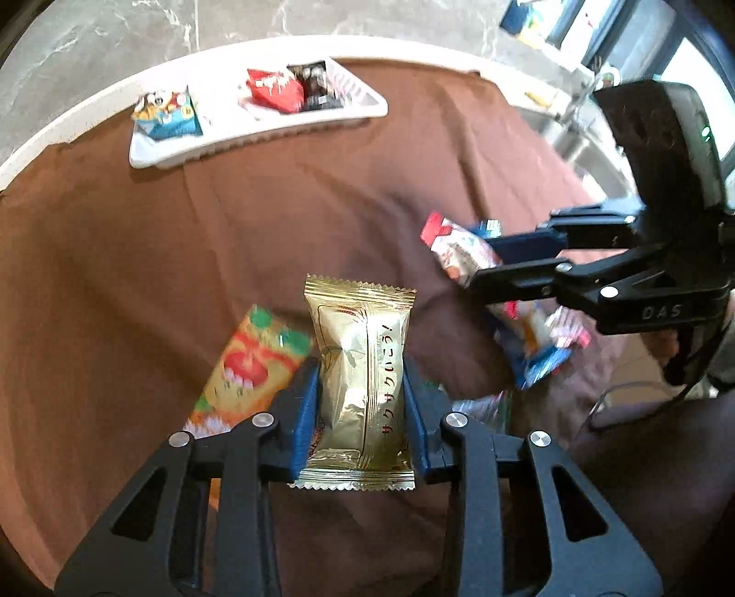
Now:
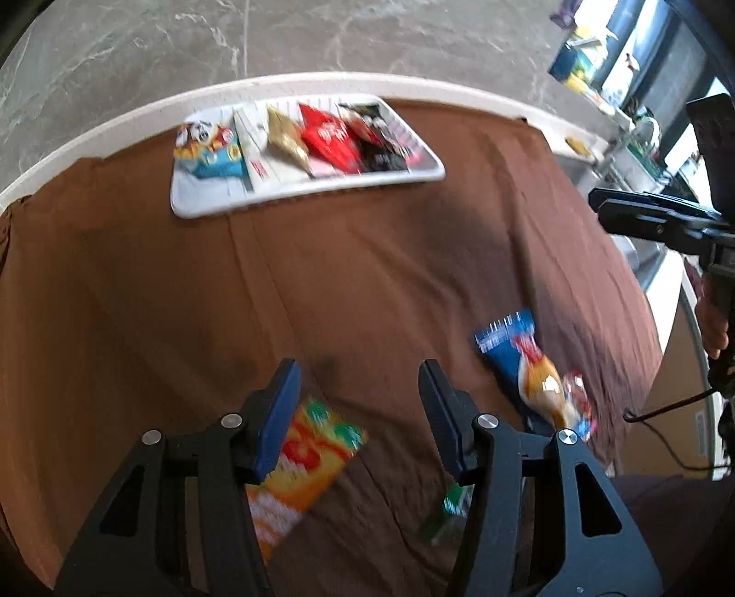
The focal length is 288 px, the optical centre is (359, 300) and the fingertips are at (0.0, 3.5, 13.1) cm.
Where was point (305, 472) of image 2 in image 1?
[251, 387]
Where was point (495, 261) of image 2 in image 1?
[445, 183]
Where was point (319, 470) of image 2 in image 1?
[266, 383]
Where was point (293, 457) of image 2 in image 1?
[238, 372]
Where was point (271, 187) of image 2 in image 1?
[221, 133]
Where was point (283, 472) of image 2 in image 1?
[229, 389]
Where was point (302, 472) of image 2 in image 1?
[248, 387]
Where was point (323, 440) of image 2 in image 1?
[268, 349]
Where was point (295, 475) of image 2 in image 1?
[241, 391]
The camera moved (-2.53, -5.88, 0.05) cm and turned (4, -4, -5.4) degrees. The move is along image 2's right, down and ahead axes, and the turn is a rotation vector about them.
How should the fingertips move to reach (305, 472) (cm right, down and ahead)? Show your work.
In image 1: (251, 387)
Lens distortion: too large to triangulate
Estimated depth ≈ 17.3 cm
Right of the camera ≈ -3.8 cm
Down from the camera ≈ 12.1 cm
From the fingertips = (right, down, depth) - fingertips = (-3.8, 12.1, 17.3) - (0.0, 3.5, 13.1) = (-3.8, 8.6, 4.2) cm
If I closed now, would that point be between the fingertips? no
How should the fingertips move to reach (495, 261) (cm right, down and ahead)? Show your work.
In image 1: (445, 183)
Lens distortion: too large to triangulate
Estimated depth ≈ 30.9 cm
Right of the camera ≈ 16.0 cm
Down from the camera ≈ -4.5 cm
From the fingertips = (right, down, depth) - fingertips = (16.0, -4.5, 30.9) - (0.0, 3.5, 13.1) = (16.0, -8.0, 17.8) cm
If I closed now, would that point be between the fingertips? no
